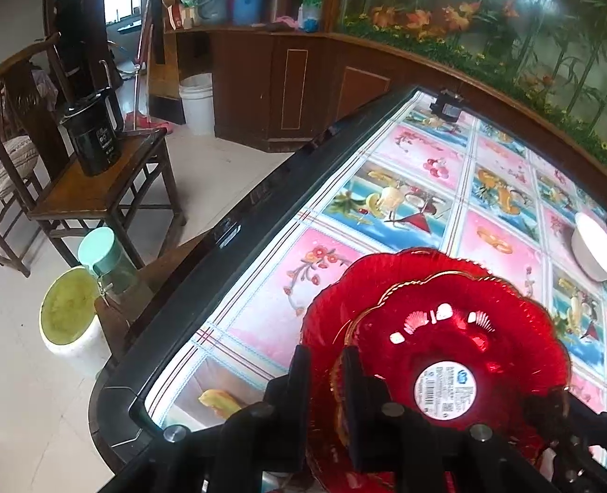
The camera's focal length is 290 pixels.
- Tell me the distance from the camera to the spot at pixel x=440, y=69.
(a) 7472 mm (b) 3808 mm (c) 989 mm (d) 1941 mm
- c
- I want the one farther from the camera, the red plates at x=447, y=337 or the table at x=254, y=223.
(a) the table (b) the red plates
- a
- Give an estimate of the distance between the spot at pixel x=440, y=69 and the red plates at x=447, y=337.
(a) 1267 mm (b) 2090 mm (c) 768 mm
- a
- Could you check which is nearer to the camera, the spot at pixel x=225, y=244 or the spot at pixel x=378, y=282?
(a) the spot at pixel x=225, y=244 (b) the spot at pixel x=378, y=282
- b
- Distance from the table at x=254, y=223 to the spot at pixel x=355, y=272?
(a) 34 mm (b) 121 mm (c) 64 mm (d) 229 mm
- b
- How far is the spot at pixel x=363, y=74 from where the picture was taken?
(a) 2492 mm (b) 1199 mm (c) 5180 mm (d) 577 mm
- b
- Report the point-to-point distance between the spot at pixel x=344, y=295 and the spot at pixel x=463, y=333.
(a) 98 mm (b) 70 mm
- a
